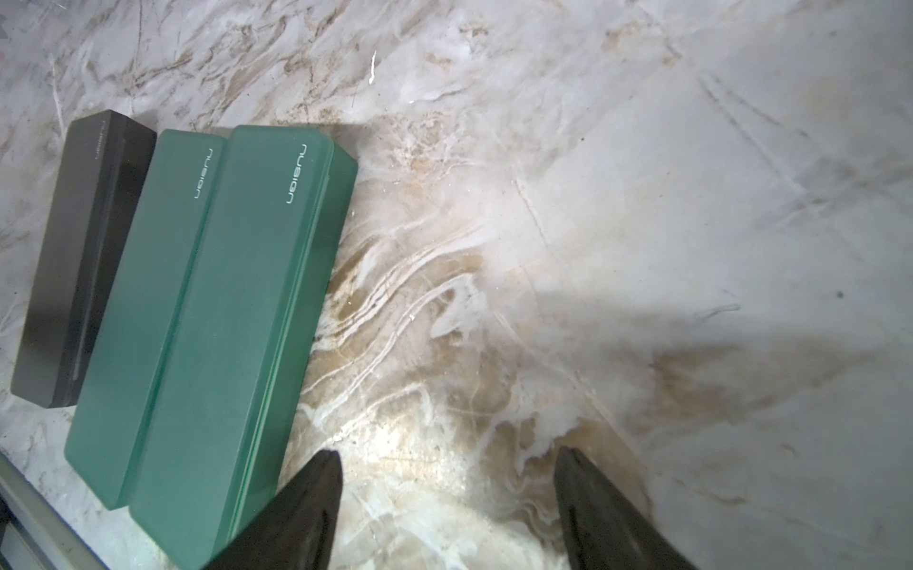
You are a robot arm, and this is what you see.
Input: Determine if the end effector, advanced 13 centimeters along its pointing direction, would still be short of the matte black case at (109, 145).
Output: Yep.
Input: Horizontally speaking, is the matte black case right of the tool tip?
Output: Nope.
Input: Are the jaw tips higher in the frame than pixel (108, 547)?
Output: Yep.
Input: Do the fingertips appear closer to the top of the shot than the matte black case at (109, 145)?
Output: Nope.
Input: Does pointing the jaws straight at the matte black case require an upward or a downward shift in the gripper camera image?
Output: Up.
